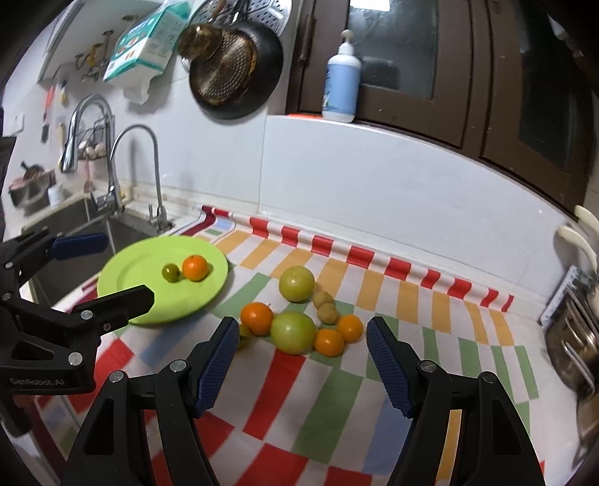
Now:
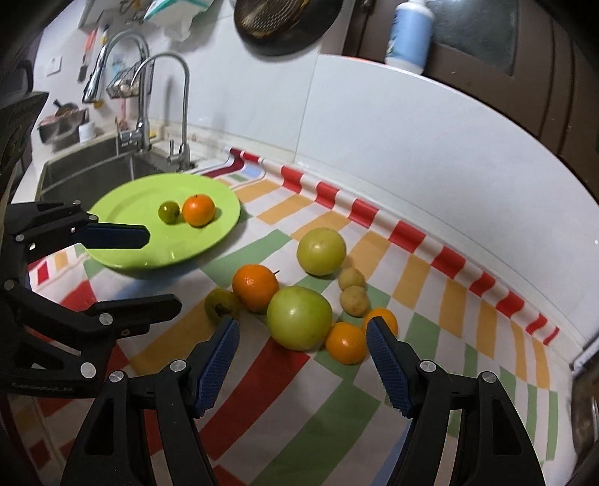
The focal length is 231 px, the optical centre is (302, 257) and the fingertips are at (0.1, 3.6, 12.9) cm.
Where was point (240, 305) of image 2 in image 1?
[250, 333]
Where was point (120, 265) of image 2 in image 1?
[143, 322]
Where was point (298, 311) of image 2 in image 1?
[292, 327]
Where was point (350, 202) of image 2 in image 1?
[310, 238]
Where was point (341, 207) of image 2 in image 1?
[304, 244]
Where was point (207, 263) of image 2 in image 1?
[213, 309]
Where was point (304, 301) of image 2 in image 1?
[295, 319]
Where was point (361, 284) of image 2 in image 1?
[330, 301]
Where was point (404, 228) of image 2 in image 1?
[356, 250]
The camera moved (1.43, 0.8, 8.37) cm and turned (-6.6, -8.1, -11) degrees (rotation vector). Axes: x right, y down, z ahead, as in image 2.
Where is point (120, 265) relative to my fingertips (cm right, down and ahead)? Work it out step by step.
In image 1: (143, 322)
Lens distortion: too large to triangulate
Estimated depth ≈ 16.9 cm
Right of the camera ≈ -17.2 cm
Down from the camera ≈ 0.8 cm
Offset = (right, down, depth) - fingertips = (-17.2, 0.8, 16.9) - (0.1, 3.6, 12.9) = (-17.3, -2.8, 4.0) cm
Between the fingers? no
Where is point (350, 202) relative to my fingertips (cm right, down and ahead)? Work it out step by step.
In image 1: (310, 238)
Lens distortion: too large to triangulate
Estimated depth ≈ 32.9 cm
Right of the camera ≈ 7.1 cm
Down from the camera ≈ -8.2 cm
Offset = (right, down, depth) - fingertips = (7.1, -8.2, 32.9) - (0.1, 3.6, 12.9) = (7.0, -11.8, 20.0) cm
Between the fingers? no
